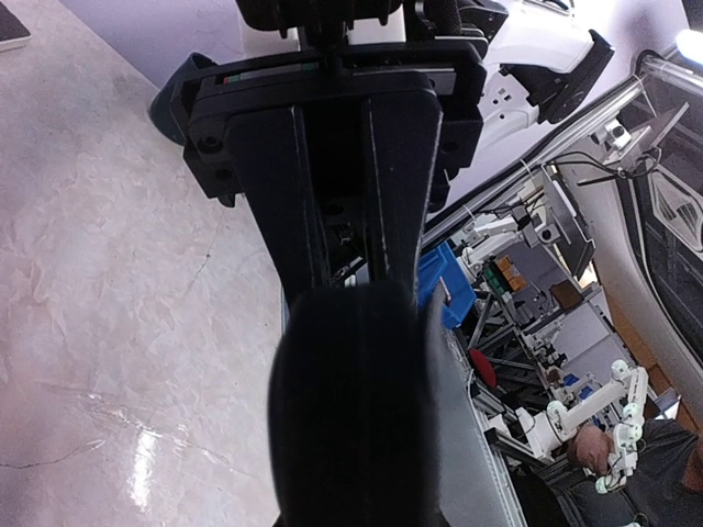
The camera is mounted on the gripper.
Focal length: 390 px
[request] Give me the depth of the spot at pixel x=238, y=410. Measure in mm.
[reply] 262 mm
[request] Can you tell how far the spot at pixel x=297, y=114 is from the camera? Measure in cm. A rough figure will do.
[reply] 10 cm
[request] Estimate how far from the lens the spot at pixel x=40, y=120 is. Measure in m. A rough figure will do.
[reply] 0.24 m
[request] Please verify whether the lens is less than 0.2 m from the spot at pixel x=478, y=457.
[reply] no
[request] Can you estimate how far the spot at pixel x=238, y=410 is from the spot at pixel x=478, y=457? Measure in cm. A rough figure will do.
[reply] 49 cm
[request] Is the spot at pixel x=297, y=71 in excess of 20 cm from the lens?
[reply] no
